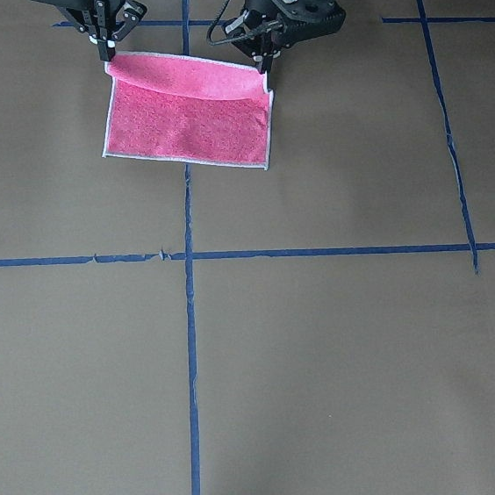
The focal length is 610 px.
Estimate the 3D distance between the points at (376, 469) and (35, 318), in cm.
46.7
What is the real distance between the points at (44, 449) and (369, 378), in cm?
41.1
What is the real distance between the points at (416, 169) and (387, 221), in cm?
9.8
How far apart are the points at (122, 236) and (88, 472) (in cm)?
29.7
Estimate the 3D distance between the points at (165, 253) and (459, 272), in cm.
40.9
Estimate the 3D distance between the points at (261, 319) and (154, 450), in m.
0.209
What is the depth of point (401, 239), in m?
0.854
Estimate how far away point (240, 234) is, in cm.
84.8
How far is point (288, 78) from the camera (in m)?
0.962
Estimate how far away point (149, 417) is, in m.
0.750
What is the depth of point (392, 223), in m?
0.869
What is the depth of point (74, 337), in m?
0.781
